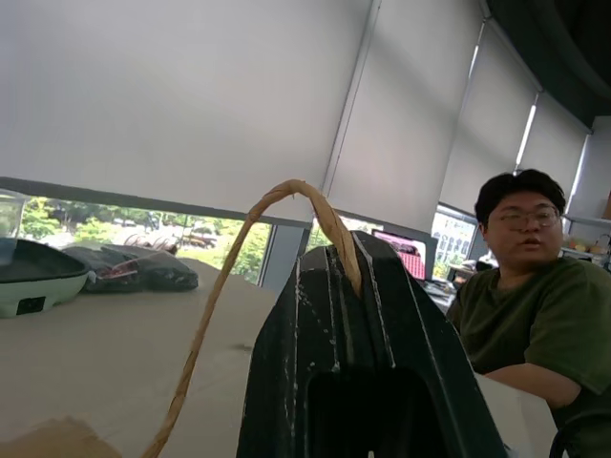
the person near x=520, y=285 camera range: 34.7 inches
the point at x=107, y=104 depth value: 31.6 inches
the point at x=91, y=428 depth (from camera): 11.3 inches
depth reading for the point at x=389, y=317: 2.5 inches
sensor-to-point at x=337, y=241 distance: 3.1 inches
